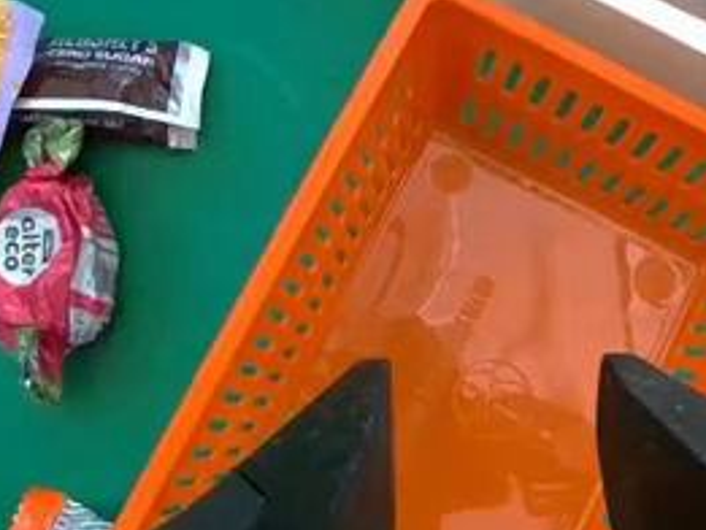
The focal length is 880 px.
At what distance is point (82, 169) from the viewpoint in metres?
0.250

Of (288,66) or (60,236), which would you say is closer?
(60,236)

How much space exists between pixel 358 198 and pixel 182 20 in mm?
84

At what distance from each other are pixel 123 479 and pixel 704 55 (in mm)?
180

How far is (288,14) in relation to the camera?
255 millimetres

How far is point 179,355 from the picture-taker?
0.243m

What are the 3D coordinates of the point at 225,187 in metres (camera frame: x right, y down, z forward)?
(-0.035, -0.021, 0.248)

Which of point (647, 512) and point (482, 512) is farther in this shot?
point (482, 512)

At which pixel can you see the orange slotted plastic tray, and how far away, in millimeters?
[628,242], 241 millimeters

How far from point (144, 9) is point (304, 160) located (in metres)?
0.064

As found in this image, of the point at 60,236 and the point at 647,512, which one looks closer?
the point at 647,512

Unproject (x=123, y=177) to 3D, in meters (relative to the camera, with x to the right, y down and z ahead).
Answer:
(-0.064, -0.024, 0.250)

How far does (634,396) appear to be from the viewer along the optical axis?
91 mm

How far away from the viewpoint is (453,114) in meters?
0.234

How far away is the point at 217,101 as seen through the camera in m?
0.252

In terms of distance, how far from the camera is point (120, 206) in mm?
249

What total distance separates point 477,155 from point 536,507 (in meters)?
0.097

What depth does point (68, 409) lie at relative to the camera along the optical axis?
241 millimetres
